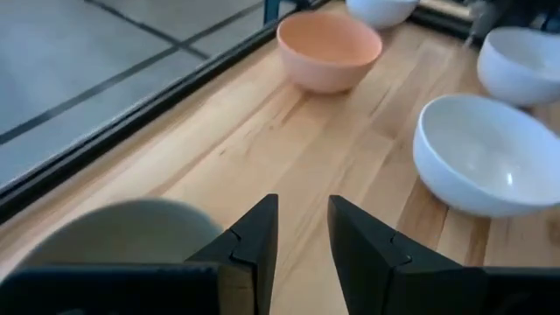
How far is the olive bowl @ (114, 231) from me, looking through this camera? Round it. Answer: about 22 centimetres
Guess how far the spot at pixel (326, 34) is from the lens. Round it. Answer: about 46 centimetres
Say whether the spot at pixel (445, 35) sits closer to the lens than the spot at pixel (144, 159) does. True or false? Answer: false
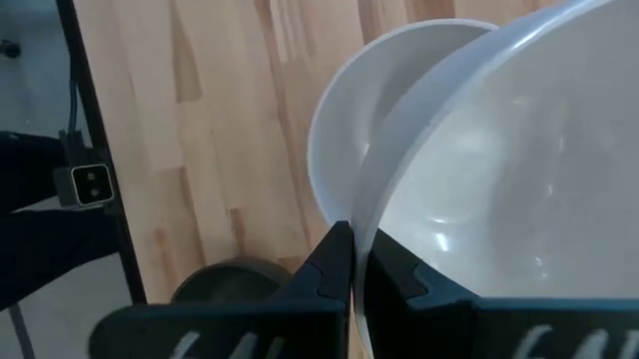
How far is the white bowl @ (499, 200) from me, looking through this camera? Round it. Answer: about 14 centimetres
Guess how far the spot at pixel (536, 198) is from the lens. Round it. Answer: about 14 centimetres
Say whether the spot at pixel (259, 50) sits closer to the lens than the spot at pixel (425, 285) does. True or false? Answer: false
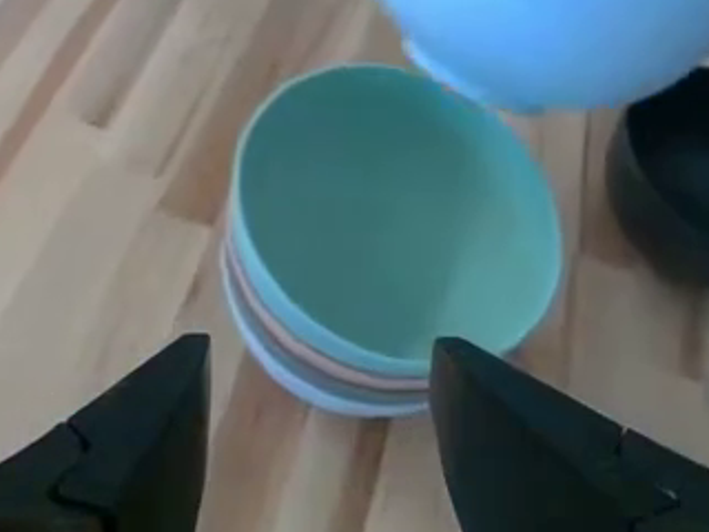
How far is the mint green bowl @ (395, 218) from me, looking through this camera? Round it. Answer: about 36 centimetres
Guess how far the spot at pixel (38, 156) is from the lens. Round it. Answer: about 43 centimetres
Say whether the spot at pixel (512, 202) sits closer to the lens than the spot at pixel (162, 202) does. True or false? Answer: true
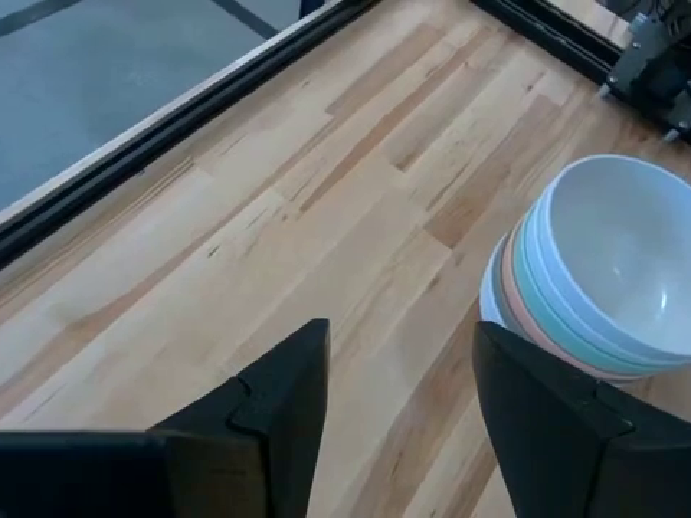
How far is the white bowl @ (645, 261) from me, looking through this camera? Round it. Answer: about 34 centimetres
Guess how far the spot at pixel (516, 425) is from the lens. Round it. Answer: about 8 centimetres
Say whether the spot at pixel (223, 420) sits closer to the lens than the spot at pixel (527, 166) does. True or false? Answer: true
